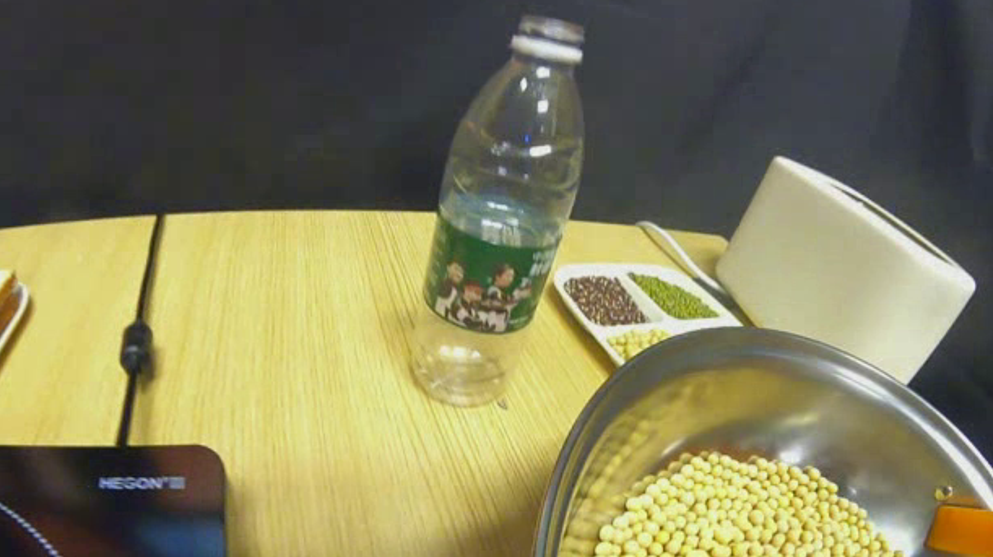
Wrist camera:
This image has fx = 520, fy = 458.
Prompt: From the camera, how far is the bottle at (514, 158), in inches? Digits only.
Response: 6.9

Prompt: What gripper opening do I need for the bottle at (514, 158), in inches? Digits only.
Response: 2.0

